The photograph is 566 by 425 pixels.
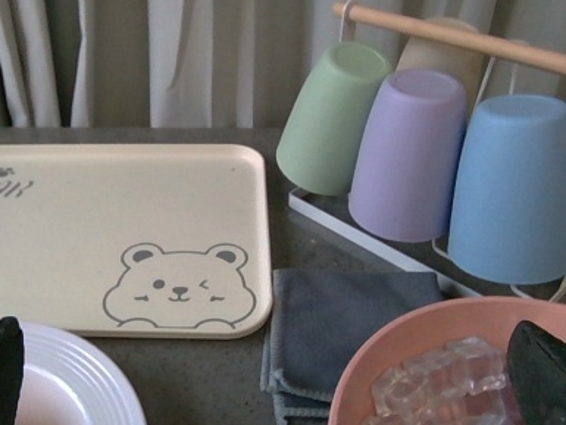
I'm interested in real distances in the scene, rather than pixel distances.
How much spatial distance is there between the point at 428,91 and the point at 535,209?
3.80 inches

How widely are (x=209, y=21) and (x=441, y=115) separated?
307mm

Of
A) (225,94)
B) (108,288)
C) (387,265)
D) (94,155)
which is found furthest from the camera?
(225,94)

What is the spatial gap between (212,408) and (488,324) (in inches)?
6.71

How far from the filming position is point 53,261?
47.1cm

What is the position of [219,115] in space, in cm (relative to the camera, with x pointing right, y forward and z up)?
(-7.4, 67.6, 11.3)

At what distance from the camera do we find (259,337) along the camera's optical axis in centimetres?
41.7

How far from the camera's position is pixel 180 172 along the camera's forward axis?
1.953 ft

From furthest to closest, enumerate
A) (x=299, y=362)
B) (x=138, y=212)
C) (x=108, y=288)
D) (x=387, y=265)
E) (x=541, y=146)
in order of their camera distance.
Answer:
(x=138, y=212) → (x=387, y=265) → (x=108, y=288) → (x=299, y=362) → (x=541, y=146)

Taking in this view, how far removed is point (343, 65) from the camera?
0.424 metres

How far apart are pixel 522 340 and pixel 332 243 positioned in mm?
407

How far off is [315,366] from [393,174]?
13.7 cm

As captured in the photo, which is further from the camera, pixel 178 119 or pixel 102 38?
pixel 178 119

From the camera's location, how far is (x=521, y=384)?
10.1 centimetres

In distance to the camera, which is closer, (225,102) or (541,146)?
(541,146)

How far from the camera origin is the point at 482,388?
1.004 feet

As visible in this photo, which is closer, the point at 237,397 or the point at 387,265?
the point at 237,397

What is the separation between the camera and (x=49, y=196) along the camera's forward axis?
54.9cm

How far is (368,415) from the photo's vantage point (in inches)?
11.39

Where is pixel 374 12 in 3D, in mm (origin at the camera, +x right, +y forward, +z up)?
(72, 476, 160)

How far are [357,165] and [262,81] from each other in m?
0.269

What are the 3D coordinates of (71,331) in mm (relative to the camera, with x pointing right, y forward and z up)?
(-150, 402, -85)

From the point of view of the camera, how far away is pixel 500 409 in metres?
0.304
